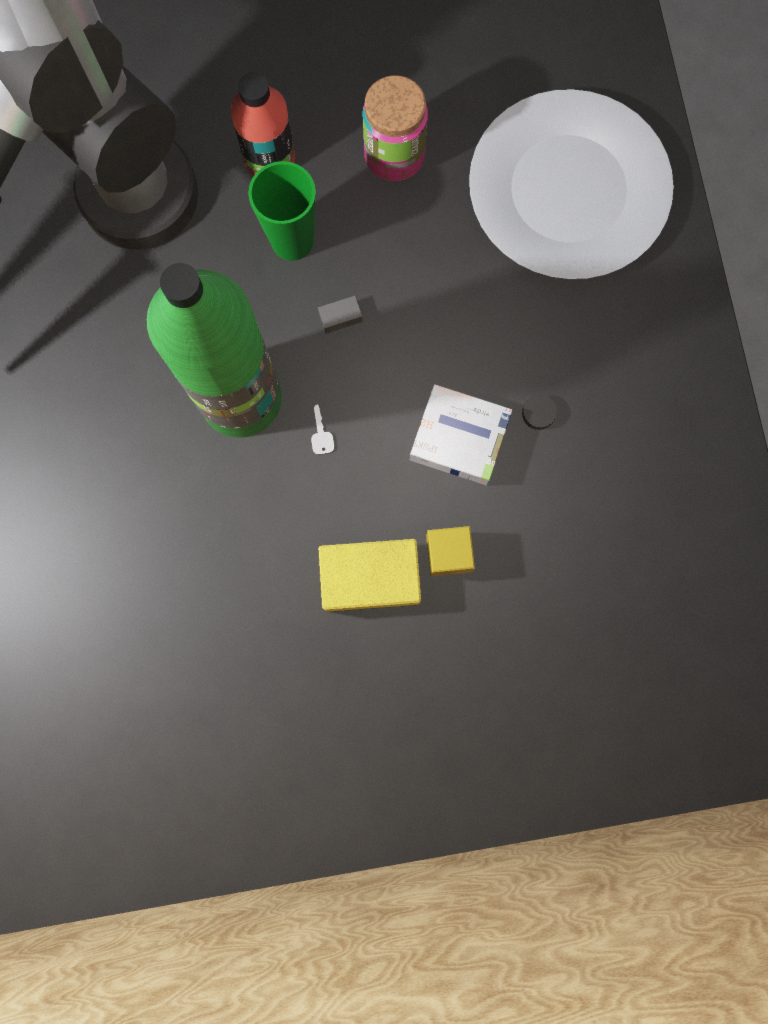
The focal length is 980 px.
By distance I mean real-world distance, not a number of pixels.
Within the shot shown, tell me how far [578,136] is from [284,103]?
1.088ft

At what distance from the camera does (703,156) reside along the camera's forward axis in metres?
2.040

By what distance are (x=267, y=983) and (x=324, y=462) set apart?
0.534 m

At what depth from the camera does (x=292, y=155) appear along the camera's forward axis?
107.1cm

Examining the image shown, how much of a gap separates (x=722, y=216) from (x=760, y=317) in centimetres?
22.9

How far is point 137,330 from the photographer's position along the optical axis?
1.057m

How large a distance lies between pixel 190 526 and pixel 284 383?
0.598 feet

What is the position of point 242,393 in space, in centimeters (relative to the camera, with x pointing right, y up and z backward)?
(-13.0, 10.9, -89.9)

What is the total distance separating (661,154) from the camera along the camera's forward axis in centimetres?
107.2

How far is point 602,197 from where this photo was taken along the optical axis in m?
1.077

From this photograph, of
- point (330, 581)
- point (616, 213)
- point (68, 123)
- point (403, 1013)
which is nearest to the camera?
point (403, 1013)

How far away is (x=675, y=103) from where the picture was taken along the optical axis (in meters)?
1.099

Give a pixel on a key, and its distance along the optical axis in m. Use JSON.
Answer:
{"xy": [321, 436], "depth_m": 1.033}

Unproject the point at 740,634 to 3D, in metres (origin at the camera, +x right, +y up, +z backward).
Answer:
(0.366, -0.126, -1.000)

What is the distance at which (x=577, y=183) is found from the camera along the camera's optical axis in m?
1.079

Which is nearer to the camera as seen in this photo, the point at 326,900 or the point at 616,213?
the point at 326,900

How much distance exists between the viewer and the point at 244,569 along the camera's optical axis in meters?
1.013

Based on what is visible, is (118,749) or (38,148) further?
(38,148)
